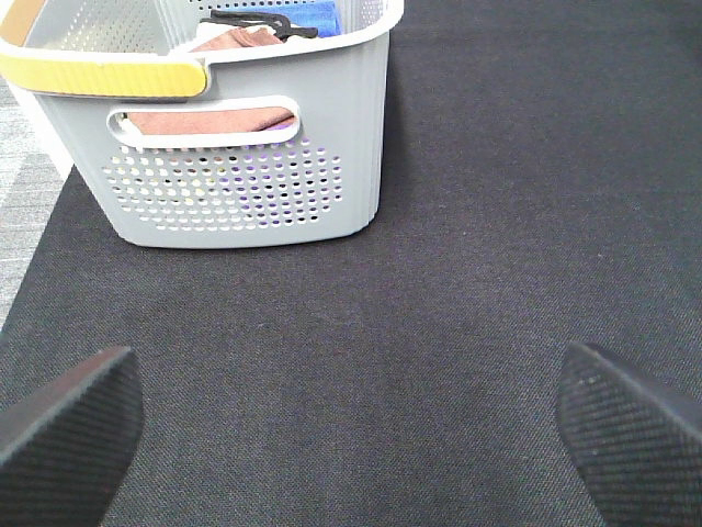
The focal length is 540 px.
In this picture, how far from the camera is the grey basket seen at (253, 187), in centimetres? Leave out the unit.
38.1
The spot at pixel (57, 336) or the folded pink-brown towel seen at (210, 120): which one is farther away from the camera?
spot at pixel (57, 336)
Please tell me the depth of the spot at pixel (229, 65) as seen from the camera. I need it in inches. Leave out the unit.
11.7
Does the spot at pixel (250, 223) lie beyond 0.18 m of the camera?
yes
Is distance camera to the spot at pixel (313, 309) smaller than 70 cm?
yes
